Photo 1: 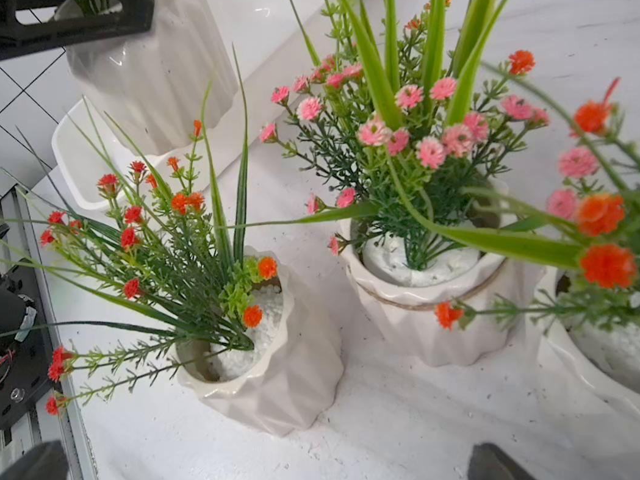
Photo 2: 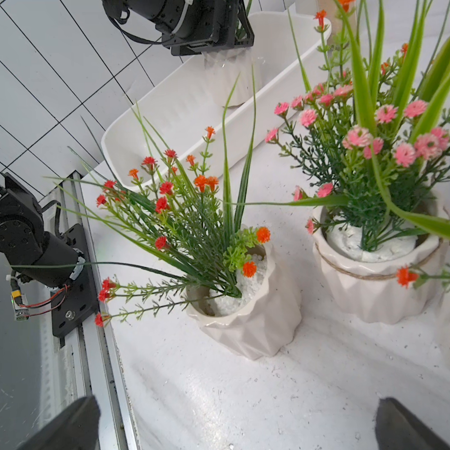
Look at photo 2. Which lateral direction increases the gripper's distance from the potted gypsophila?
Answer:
left
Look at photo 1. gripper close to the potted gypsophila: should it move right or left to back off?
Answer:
right
